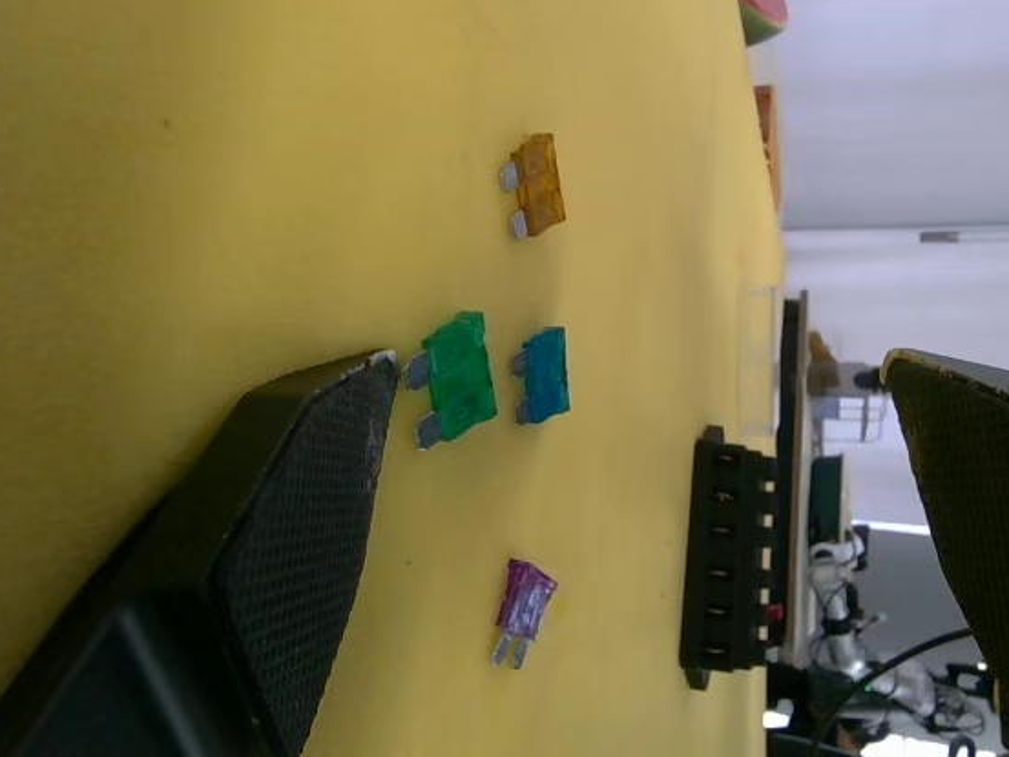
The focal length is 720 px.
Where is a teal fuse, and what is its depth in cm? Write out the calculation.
Pixel: (540, 374)
Opposite edges: (537, 333), (543, 422)
Apparent size = √((543 − 537)² + (422 − 333)²) = 89 px
Physical size ≈ 1.9 cm
Depth = focal length × physical size ÷ apparent size = 720 × 1.9 ÷ 89 = 15.4 cm
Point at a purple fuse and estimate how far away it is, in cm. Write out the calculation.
Pixel: (526, 604)
Opposite edges: (514, 666), (534, 566)
Apparent size = √((534 − 514)² + (666 − 566)²) = 102 px
Physical size ≈ 2.1 cm
Depth = focal length × physical size ÷ apparent size = 720 × 2.1 ÷ 102 = 14.8 cm
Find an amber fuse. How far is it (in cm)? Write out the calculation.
Pixel: (537, 185)
Opposite edges: (525, 141), (539, 234)
Apparent size = √((539 − 525)² + (234 − 141)²) = 94 px
Physical size ≈ 2.0 cm
Depth = focal length × physical size ÷ apparent size = 720 × 2.0 ÷ 94 = 15.3 cm
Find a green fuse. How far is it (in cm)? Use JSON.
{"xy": [460, 374], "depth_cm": 12.0}
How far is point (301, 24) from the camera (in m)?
0.09
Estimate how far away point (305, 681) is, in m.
0.07
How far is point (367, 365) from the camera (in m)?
0.09
